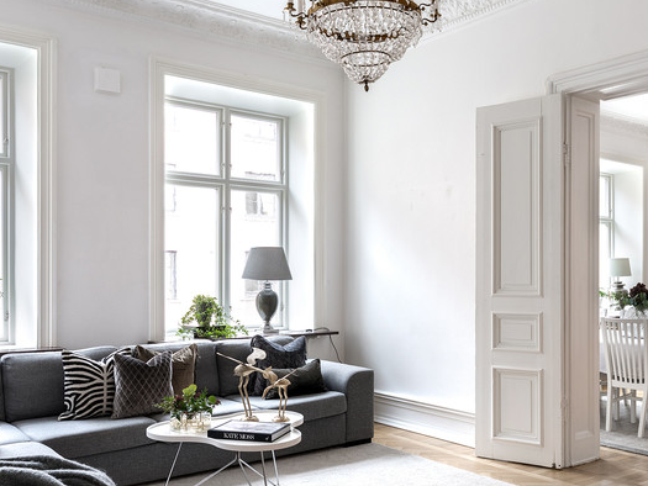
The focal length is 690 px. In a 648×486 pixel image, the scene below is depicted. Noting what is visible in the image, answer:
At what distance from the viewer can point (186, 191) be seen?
19.9 feet

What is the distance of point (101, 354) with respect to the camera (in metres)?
4.77

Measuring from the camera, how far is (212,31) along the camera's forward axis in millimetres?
5801

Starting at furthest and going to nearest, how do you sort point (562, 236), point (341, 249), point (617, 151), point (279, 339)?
point (617, 151)
point (341, 249)
point (279, 339)
point (562, 236)

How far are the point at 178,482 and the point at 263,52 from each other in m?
3.63

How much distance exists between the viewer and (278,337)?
5.58 meters

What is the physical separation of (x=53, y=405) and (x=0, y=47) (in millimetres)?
2480

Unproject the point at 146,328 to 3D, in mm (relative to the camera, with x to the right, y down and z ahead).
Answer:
(-1349, 661, 5408)

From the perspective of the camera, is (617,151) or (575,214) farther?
(617,151)

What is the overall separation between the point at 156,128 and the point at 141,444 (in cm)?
248

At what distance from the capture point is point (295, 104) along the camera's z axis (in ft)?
21.1

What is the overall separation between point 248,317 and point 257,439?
2.91m

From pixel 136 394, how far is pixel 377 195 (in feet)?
9.21

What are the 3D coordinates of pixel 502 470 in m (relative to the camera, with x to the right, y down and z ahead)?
(1.18, 1.51, 4.46)

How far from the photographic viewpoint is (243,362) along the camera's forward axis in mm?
5336

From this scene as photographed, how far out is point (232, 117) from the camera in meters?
6.39

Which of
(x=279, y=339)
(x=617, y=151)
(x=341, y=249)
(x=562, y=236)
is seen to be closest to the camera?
(x=562, y=236)

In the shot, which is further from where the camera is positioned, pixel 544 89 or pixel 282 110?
pixel 282 110

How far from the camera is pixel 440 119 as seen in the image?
5.57 metres

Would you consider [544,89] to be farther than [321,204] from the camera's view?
No

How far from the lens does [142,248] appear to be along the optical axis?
541 cm

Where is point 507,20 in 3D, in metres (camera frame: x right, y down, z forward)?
(1.33, -1.60, 5.00)

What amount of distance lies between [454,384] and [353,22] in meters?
3.24
